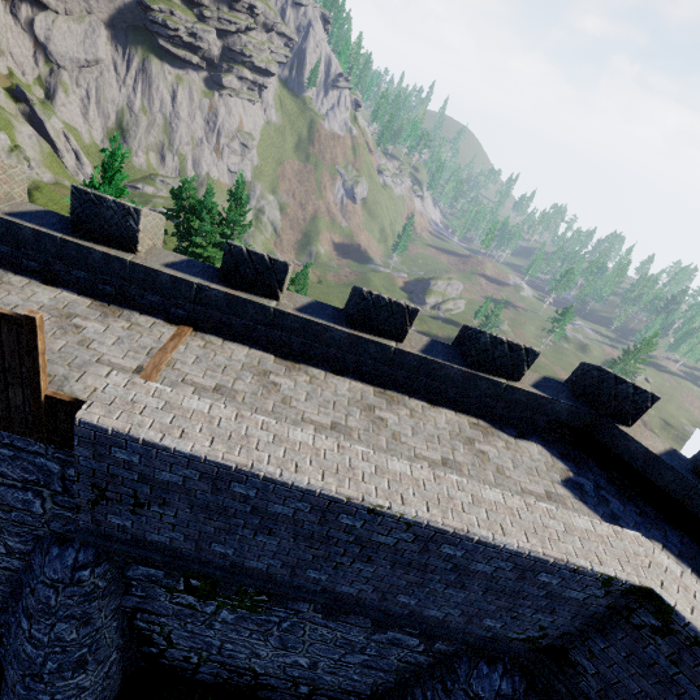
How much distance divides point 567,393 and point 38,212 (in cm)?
1227

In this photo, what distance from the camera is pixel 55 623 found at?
7161mm

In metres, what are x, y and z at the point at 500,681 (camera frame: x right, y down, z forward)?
(2.87, 6.36, 8.12)

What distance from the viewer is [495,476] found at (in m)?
8.41

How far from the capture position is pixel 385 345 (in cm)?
896

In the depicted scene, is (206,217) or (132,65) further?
(132,65)

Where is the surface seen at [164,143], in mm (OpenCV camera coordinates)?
(-33425, -37041, 73478)

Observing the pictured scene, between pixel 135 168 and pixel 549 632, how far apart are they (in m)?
83.0

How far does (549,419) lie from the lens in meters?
10.0

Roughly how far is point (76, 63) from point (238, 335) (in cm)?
8214

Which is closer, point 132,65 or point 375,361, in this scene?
point 375,361

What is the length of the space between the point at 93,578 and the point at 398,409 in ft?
21.5

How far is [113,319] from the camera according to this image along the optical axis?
316 inches

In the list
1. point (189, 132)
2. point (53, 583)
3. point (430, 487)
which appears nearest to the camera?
point (430, 487)

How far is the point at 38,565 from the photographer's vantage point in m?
6.97

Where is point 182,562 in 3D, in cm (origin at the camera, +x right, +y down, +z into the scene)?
(-262, 333, 637)

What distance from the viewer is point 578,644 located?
6976 mm

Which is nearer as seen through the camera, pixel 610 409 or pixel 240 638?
pixel 240 638

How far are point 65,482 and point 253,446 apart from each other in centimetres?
336

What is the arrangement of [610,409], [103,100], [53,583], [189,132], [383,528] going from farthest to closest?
[189,132] > [103,100] > [610,409] > [53,583] > [383,528]

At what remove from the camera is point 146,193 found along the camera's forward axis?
69.0 meters

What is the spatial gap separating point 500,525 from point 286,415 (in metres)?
3.90

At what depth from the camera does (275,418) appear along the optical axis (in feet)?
24.5
